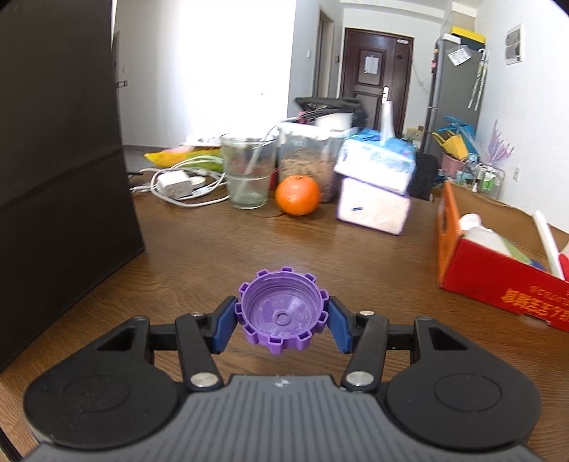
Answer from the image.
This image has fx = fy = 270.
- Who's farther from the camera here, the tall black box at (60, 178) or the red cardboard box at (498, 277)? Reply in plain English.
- My answer is the red cardboard box.
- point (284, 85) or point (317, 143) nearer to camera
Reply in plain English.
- That's point (317, 143).
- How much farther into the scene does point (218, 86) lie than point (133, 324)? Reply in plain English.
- Point (218, 86) is farther by 245.3 cm.
